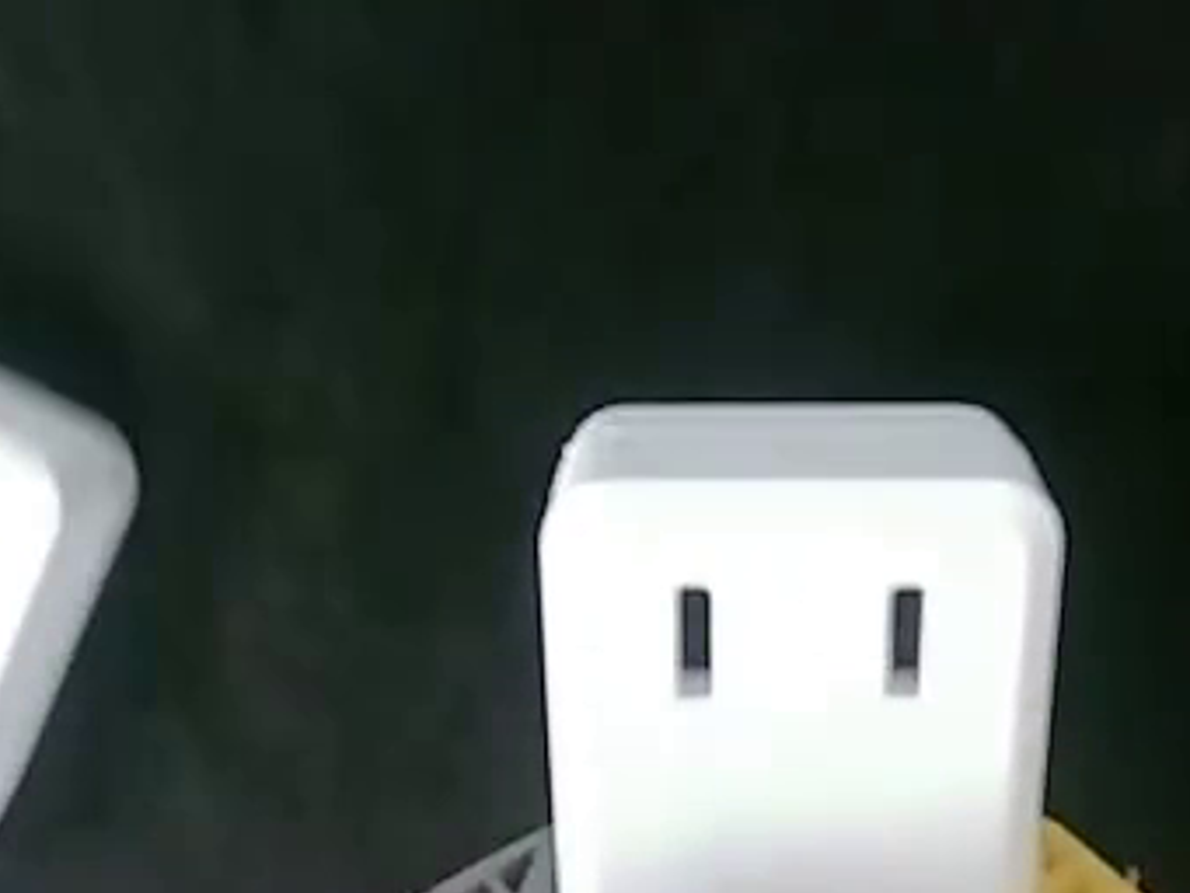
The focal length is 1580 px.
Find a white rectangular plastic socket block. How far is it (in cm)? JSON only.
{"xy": [797, 594], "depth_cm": 9.8}
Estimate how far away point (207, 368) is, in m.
0.141
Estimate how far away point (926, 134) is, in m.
0.131
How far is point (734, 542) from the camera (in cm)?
9.8
